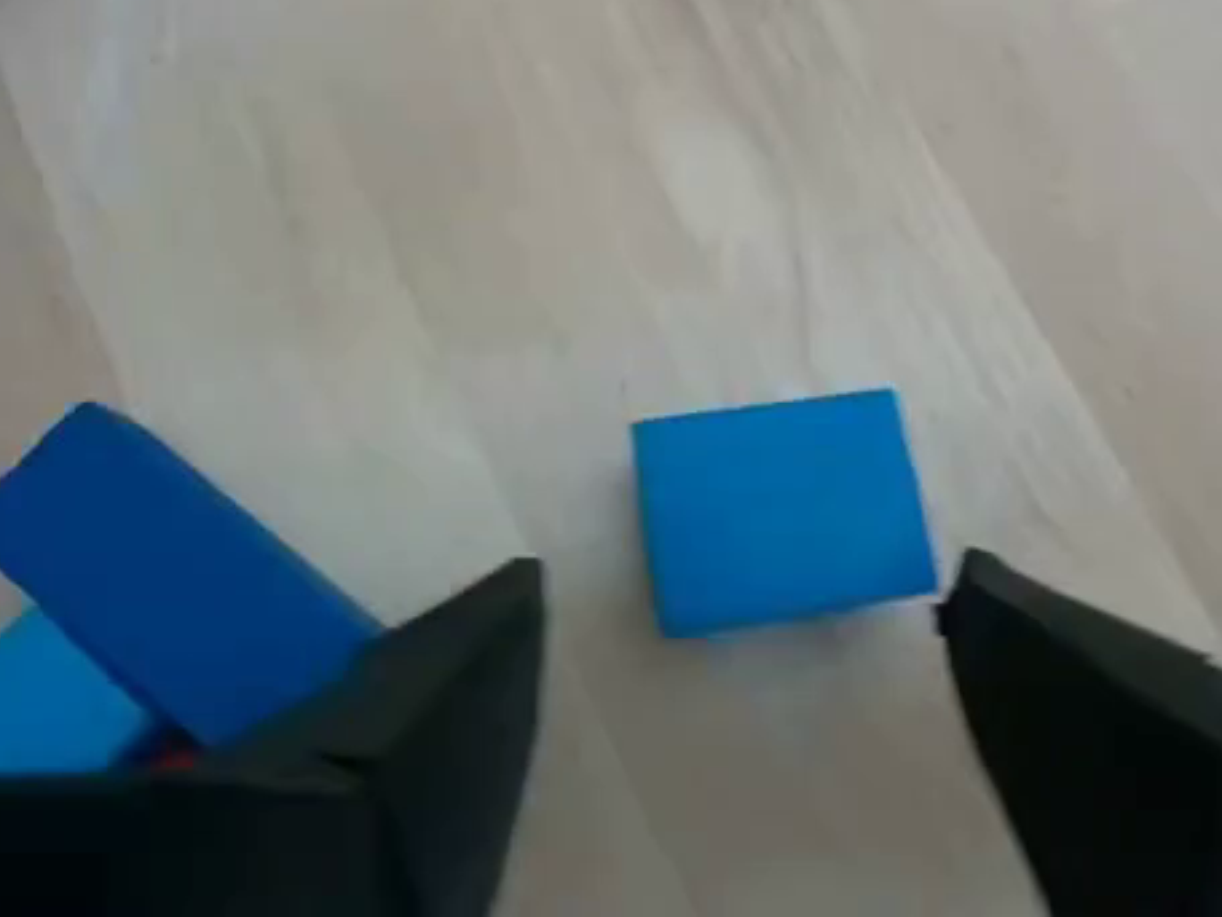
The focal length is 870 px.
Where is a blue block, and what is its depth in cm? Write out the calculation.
Position in the image: (781, 492)
Endpoints: (643, 532), (918, 488)
Apparent span = √((918 - 643)² + (532 - 488)²) = 278 px
True span ≈ 3.8 cm
Distance from the camera = focal length × true span / apparent span = 870 × 3.8 / 278 = 11.9 cm
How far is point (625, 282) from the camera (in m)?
0.145
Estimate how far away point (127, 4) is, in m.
0.149
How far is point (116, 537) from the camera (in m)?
0.116
